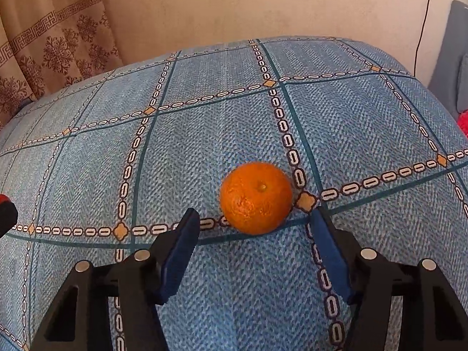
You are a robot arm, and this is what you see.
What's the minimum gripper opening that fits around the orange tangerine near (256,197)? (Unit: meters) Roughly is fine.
Around 0.04 meters
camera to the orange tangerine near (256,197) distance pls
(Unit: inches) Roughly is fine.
Around 4 inches
